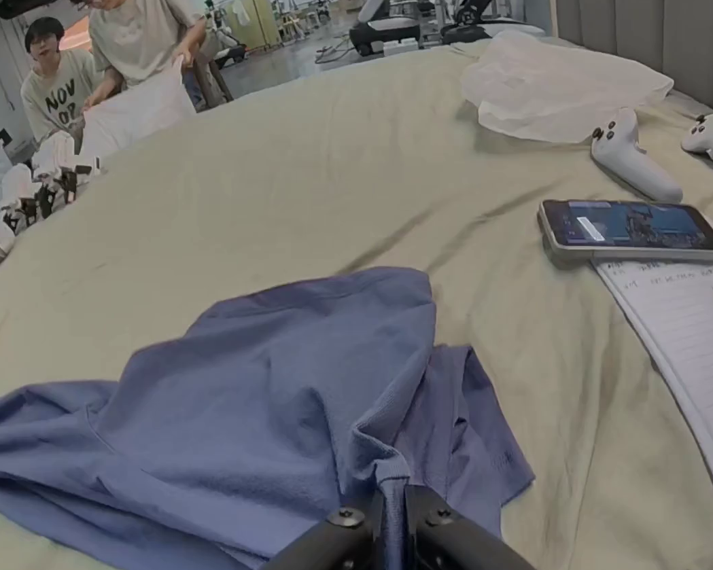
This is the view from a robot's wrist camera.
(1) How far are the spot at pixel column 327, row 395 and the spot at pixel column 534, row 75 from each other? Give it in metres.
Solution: From the spot at pixel column 327, row 395 to the spot at pixel column 534, row 75 it is 0.434 metres.
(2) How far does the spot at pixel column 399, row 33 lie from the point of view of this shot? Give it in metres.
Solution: The spot at pixel column 399, row 33 appears at a camera distance of 3.280 metres.
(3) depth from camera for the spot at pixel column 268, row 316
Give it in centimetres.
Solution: Seen from the camera, the spot at pixel column 268, row 316 lies at a depth of 24.4 centimetres.
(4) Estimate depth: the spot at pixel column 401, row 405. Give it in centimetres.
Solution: The spot at pixel column 401, row 405 lies at roughly 15.8 centimetres from the camera.
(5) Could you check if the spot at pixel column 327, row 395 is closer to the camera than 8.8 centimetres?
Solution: No.
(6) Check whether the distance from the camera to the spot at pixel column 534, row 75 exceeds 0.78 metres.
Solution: No.
